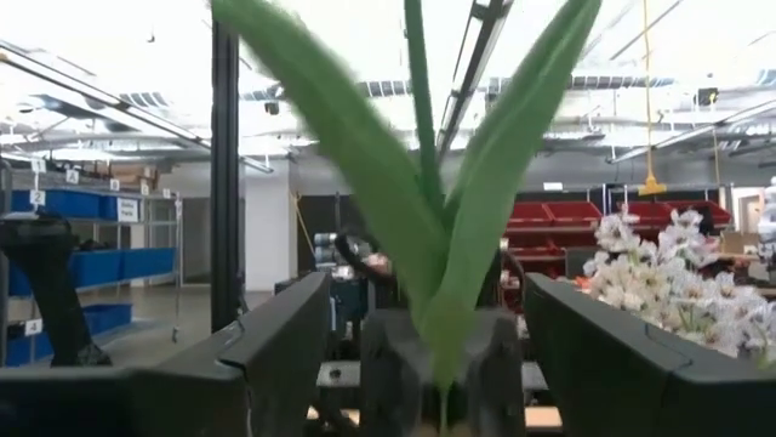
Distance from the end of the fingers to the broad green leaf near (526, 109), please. My estimate: 2.1 inches.
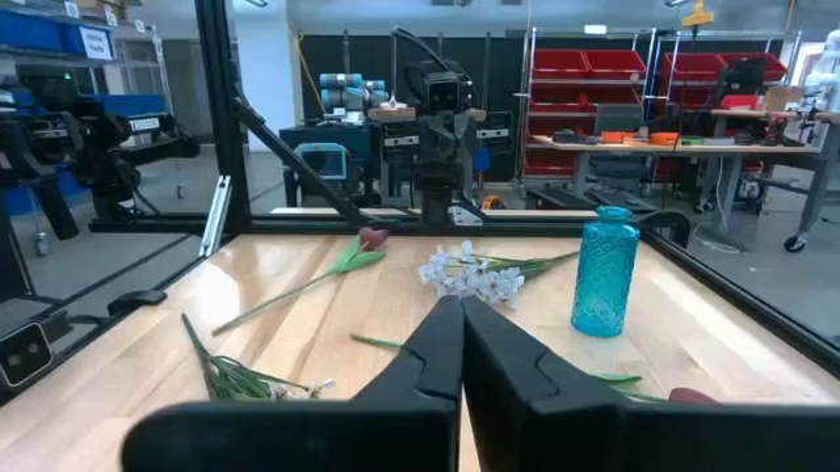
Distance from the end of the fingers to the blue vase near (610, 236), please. My estimate: 14.0 inches.
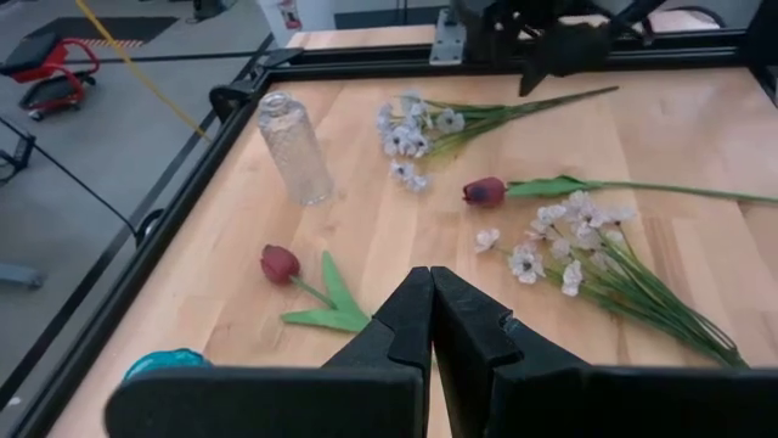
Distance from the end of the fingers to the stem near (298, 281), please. My estimate: 12.7 inches.
